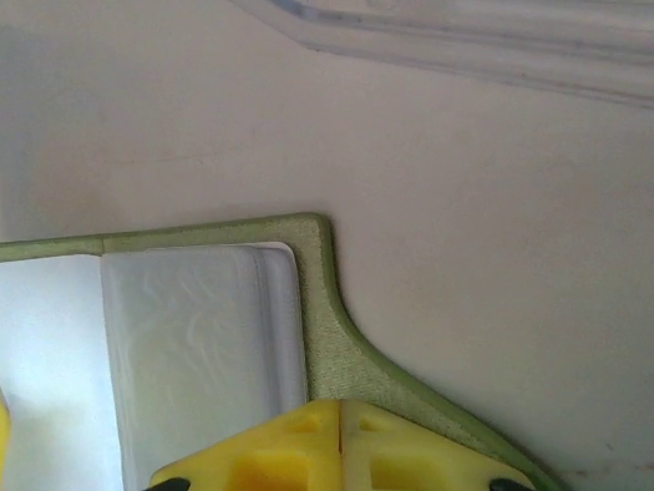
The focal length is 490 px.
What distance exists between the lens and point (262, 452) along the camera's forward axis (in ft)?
0.235

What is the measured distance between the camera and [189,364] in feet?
0.399

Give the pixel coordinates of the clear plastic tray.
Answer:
(460,25)

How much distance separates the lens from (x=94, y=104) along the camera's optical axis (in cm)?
15.6

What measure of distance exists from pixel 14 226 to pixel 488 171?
217 millimetres

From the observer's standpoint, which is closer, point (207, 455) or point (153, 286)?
point (207, 455)

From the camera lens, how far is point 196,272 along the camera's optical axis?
11.5cm

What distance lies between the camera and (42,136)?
0.186 metres

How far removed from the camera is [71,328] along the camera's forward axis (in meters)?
0.143

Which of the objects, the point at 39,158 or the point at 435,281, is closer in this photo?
the point at 435,281

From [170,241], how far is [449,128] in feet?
0.259

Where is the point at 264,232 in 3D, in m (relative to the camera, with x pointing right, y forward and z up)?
(-0.013, 0.104, 0.003)

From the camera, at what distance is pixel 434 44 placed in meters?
0.078

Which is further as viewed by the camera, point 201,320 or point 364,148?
point 201,320

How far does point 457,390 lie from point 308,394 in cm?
3.3

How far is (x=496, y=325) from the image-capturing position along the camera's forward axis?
7.5 centimetres

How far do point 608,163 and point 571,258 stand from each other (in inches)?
0.53

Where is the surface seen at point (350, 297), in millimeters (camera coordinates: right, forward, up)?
(5, 94, -10)
